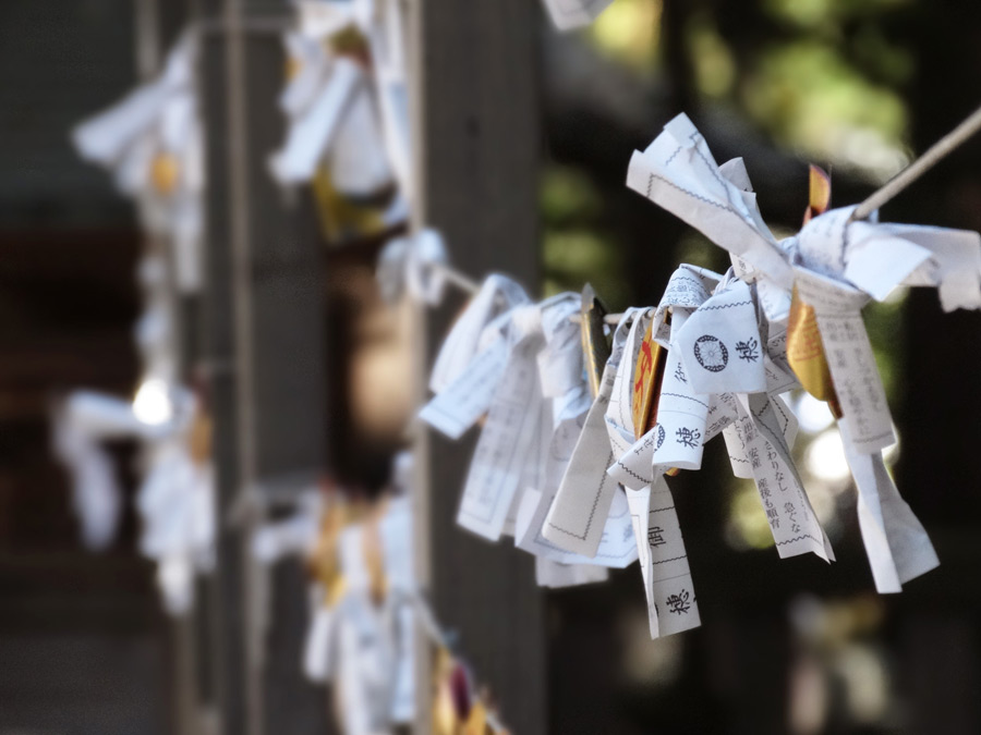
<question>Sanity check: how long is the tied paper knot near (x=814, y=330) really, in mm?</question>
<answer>155 millimeters.</answer>
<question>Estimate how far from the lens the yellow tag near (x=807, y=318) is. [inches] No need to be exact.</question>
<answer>23 inches.</answer>
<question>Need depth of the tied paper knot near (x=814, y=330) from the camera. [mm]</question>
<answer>590 millimeters.</answer>
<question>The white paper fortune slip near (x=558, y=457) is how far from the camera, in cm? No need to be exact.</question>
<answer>77 centimeters.</answer>
